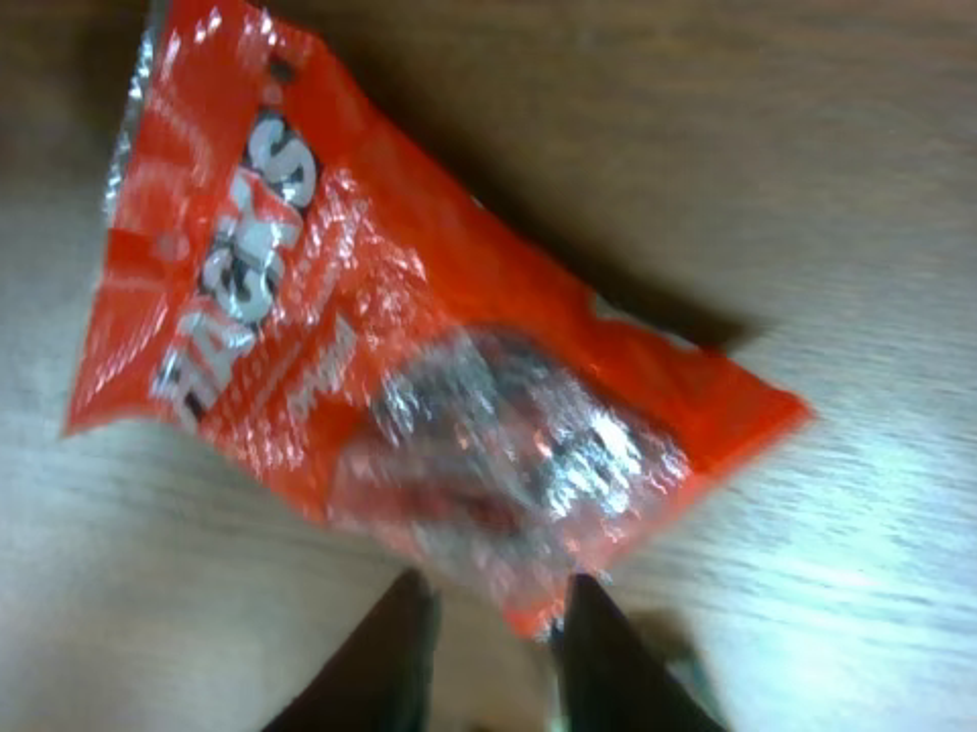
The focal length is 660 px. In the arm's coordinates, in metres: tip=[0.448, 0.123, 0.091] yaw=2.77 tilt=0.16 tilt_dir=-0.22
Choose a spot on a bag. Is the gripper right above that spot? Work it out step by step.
Bag: at (338, 324)
Going straight down, the gripper lands at: (538, 392)
Offset right in the image ≈ -0.048 m
Offset up in the image ≈ 0.013 m
Image right, in the arm's axes = (cos(yaw), sin(yaw)) = (cos(2.77), sin(2.77)) = (-0.932, 0.363)
Image up, in the arm's axes = (-sin(yaw), cos(yaw)) = (-0.363, -0.932)
Move = offset right × image right + offset up × image up = -0.048 × (-0.932, 0.363) + 0.013 × (-0.363, -0.932) = (0.040, -0.030) m
Target = tip + move = (0.448, 0.123) + (0.040, -0.030) = (0.488, 0.093) m
Length of the move = √(0.040² + (-0.030)²) = 0.050 m
Lined up (within 0.02 m)? 0.050 ≥ 0.02, so no
